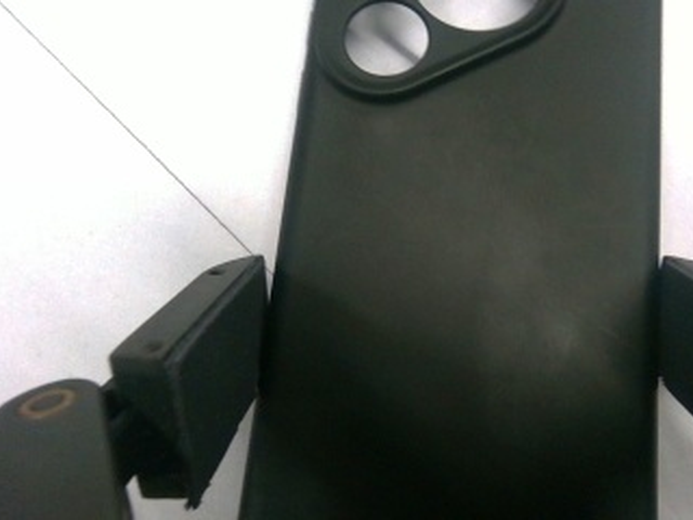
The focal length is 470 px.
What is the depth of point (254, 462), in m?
0.08
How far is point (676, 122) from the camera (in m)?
0.11
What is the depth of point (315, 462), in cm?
8.4
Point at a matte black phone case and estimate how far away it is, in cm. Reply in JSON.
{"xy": [458, 401], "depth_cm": 8.4}
